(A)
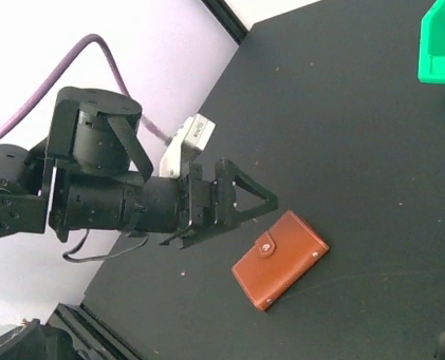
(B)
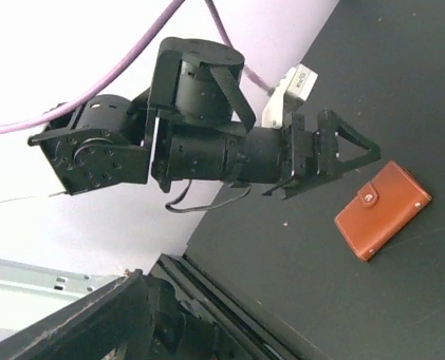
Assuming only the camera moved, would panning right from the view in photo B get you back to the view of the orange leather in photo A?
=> yes
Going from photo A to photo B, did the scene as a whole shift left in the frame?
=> no
